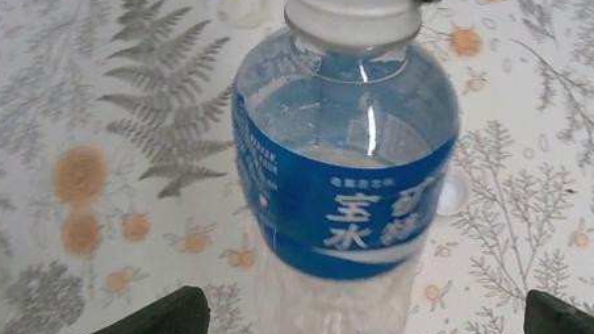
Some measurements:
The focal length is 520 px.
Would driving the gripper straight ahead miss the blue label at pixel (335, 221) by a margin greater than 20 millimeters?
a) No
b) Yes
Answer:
b
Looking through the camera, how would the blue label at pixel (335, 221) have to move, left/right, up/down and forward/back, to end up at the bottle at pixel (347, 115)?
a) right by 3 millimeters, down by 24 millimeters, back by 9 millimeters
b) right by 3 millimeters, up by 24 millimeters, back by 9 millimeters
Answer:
b
